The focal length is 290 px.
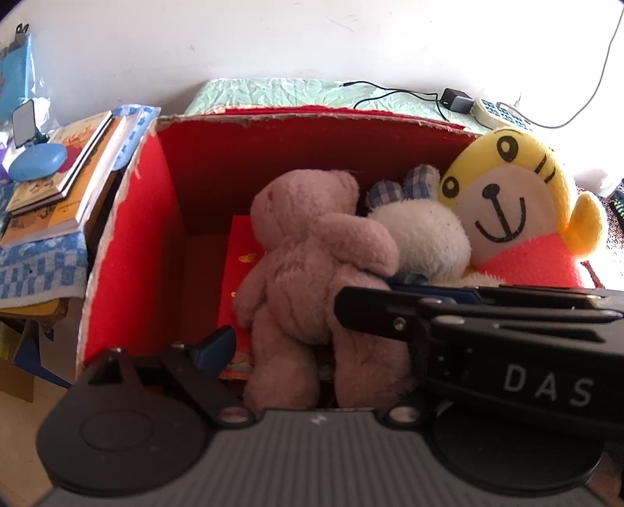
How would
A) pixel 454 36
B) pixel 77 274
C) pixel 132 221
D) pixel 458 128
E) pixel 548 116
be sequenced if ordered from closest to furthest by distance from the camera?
pixel 132 221 → pixel 458 128 → pixel 77 274 → pixel 454 36 → pixel 548 116

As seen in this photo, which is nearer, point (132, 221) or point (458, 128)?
point (132, 221)

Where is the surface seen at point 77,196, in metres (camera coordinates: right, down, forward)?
(-0.310, -0.080, 0.265)

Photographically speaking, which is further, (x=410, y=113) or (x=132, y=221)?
(x=410, y=113)

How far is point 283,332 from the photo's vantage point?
14.1 centimetres

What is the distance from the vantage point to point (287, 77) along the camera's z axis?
49.5 centimetres

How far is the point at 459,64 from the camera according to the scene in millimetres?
475

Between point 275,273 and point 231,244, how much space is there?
76 mm

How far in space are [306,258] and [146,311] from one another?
0.323ft

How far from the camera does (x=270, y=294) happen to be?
144mm

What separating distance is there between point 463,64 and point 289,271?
637 millimetres

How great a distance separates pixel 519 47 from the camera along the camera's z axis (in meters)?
0.413

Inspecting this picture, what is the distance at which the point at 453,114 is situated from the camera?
1.651ft

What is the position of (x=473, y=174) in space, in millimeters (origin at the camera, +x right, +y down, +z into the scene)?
(102, -57, 170)

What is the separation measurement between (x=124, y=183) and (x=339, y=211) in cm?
11.8

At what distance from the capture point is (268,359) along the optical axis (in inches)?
5.36

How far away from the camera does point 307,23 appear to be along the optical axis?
403 millimetres

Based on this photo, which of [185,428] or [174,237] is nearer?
[185,428]

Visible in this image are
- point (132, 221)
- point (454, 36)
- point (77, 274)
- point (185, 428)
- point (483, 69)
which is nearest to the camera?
point (185, 428)

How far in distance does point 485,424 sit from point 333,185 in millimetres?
144

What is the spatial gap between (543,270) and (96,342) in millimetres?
227

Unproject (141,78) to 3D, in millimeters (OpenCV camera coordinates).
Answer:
(-372, -371, 426)

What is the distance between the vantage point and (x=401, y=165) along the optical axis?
216mm
